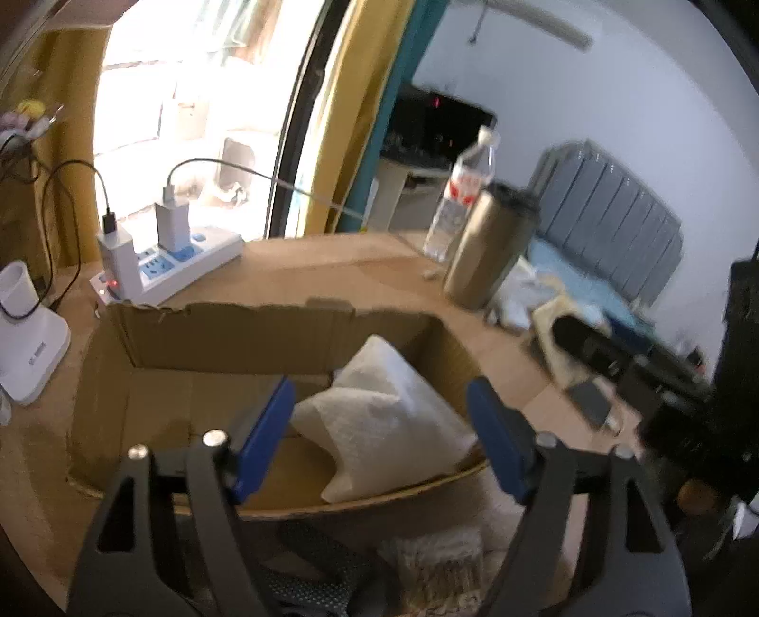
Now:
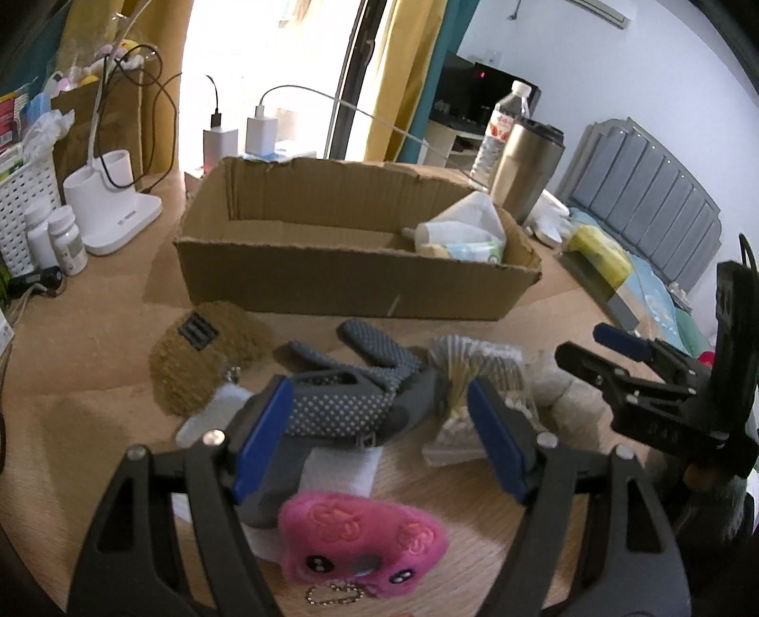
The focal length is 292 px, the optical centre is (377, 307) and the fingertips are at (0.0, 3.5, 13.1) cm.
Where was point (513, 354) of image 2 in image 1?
[470, 545]
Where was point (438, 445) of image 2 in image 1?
out of view
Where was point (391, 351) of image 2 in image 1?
[336, 558]
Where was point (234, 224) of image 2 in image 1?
[138, 376]
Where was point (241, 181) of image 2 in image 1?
[134, 329]
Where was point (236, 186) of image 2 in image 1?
[131, 334]
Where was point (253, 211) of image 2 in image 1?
[157, 360]
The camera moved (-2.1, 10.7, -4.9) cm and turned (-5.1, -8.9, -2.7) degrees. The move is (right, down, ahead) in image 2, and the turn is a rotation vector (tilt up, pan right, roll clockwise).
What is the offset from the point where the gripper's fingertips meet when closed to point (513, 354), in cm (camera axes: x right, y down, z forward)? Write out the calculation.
Match in image 1: (470, 545)
Lens distortion: too large to triangulate
Depth by eye ≈ 17.9 cm
Right of the camera ≈ 9.2 cm
Down from the camera ≈ 3.2 cm
From the fingertips = (right, down, depth) − fingertips = (9.2, 3.2, 17.9) − (0.0, 3.5, 13.1) = (9.2, -0.3, 4.8) cm
Is that point where the fingertips would close? no
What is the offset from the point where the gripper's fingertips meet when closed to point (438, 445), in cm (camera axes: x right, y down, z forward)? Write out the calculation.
Match in image 1: out of view, so can't triangulate
Depth by eye ≈ 14.4 cm
Right of the camera ≈ 3.3 cm
Down from the camera ≈ 7.6 cm
From the fingertips = (right, down, depth) − fingertips = (3.3, 7.6, 14.4) − (0.0, 3.5, 13.1) = (3.3, 4.1, 1.3) cm
Is that point where the fingertips would close? no
